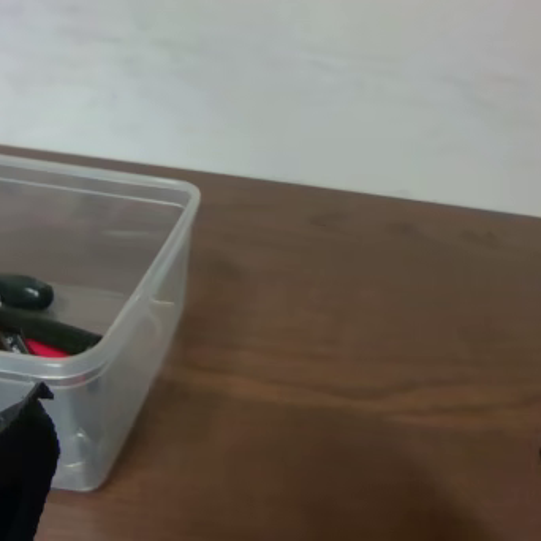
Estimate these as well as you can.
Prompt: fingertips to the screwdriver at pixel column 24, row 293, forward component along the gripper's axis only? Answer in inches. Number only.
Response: 10.0

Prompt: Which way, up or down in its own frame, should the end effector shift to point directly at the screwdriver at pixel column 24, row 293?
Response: down

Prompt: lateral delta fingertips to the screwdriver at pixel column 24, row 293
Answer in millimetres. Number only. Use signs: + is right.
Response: -200

